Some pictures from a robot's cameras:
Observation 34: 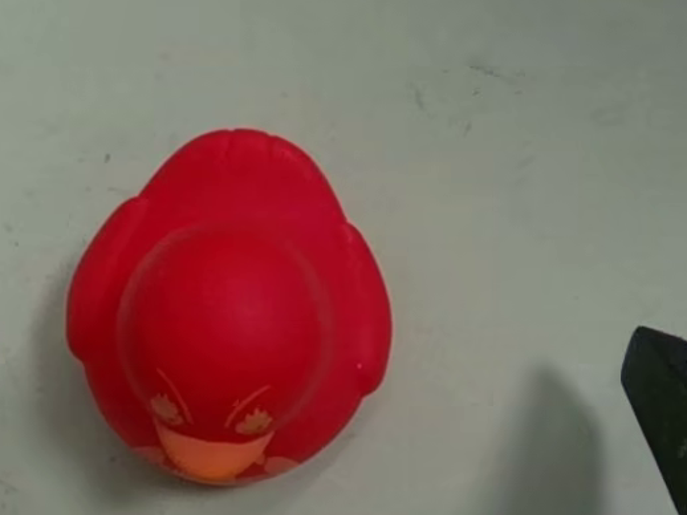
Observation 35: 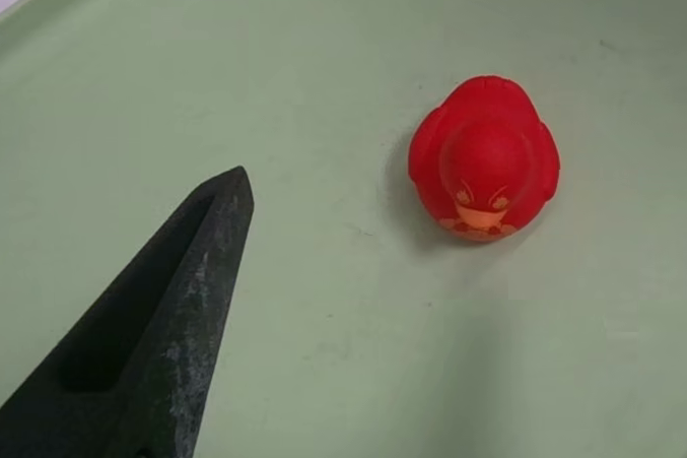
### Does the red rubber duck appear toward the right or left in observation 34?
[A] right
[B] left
B

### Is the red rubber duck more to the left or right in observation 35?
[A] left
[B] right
B

